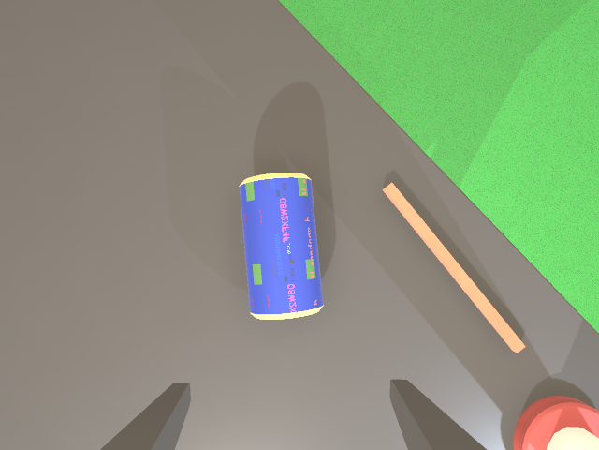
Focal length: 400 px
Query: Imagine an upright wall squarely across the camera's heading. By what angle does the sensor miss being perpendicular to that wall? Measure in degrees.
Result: 3
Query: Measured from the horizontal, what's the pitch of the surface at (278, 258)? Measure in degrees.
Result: 2
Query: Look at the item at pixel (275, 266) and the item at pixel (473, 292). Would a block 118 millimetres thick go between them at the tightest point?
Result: no
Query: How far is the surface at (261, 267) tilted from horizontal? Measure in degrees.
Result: 30
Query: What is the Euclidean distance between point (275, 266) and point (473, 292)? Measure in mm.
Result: 194
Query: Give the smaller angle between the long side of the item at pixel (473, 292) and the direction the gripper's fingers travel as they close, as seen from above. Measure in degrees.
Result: 52
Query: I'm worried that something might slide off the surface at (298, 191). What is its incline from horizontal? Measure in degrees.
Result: 39
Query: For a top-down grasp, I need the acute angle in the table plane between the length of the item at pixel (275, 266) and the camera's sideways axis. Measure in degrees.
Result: 85
